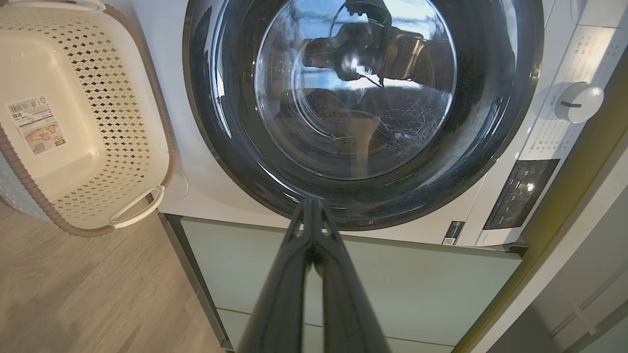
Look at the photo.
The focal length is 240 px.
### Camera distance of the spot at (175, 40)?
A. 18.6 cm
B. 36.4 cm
B

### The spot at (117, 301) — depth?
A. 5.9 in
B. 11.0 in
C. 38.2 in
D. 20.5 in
D

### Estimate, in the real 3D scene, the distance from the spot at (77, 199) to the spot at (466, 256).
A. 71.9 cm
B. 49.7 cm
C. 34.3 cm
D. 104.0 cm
A

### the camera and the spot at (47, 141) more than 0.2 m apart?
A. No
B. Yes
B

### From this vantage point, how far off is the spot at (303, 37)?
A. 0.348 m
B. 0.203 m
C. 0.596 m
A

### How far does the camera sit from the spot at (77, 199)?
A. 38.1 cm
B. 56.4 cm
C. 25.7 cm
A

